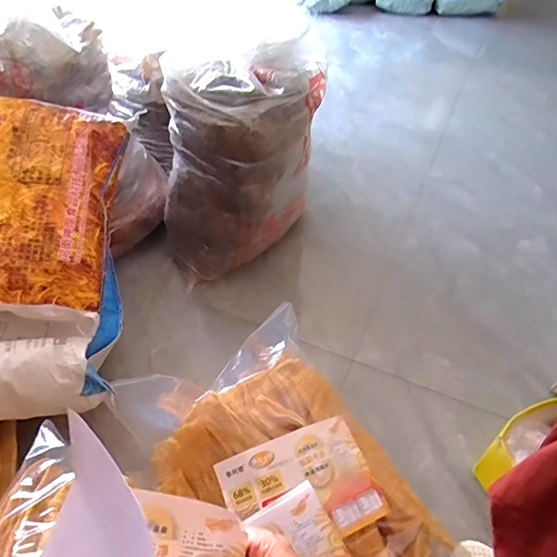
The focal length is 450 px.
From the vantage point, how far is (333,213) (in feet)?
4.164

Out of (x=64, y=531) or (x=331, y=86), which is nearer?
(x=64, y=531)

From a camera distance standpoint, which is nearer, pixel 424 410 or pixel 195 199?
pixel 424 410

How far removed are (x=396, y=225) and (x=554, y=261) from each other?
40.8cm

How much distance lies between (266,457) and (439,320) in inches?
22.83

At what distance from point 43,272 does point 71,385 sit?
0.582ft

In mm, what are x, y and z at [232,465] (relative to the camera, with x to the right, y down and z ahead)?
(-60, 241, 584)

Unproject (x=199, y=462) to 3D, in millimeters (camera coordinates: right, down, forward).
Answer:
(-104, 241, 593)

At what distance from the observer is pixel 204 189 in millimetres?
936

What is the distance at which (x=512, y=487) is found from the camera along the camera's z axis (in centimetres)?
41.8

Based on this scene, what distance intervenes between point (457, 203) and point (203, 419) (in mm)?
1048

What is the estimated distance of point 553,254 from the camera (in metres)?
1.177

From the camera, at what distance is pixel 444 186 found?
1361 millimetres

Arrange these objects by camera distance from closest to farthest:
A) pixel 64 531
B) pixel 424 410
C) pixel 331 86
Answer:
pixel 64 531 → pixel 424 410 → pixel 331 86

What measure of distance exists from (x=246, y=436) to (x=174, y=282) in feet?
1.855

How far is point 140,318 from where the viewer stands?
1.013 metres

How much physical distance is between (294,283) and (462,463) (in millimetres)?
514

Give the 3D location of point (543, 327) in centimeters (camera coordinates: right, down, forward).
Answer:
(58.3, 10.7, 99.5)

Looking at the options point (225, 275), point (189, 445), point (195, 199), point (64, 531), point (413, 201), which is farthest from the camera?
point (413, 201)

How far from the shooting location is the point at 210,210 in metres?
0.955

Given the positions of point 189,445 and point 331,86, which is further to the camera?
point 331,86

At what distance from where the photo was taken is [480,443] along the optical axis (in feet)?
2.636

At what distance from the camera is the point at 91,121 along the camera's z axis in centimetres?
78.9
